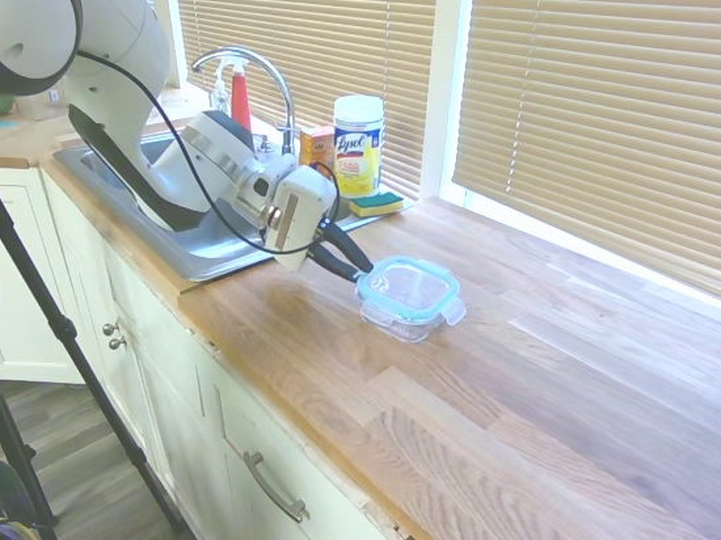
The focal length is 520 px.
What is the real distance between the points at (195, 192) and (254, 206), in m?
0.10
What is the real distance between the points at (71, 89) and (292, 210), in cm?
32.9
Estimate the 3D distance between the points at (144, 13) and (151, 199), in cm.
22.9
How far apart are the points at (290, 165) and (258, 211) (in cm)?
8.4
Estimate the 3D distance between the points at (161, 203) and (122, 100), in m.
0.17
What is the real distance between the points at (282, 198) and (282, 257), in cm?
13.1
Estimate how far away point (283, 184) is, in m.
0.72
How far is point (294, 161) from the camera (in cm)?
75.4
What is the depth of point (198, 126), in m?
0.69
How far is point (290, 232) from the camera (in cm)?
79.7
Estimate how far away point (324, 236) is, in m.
0.77
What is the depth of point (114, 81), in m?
0.51
